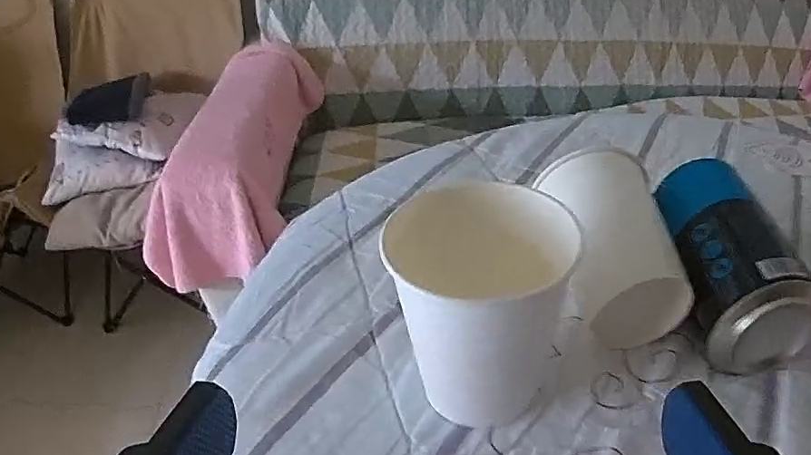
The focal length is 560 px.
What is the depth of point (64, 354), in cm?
121.0
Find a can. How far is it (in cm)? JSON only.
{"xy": [757, 298], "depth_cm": 21.8}
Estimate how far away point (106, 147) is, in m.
1.089
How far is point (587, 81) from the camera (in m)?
1.322
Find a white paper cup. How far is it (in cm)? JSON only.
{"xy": [480, 261], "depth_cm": 20.4}
